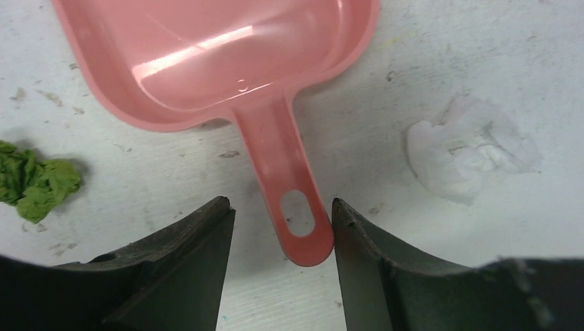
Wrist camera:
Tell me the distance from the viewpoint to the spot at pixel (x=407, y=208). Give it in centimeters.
19.0

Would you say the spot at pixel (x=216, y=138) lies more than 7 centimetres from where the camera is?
Yes.

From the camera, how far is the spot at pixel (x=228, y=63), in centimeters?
15.7

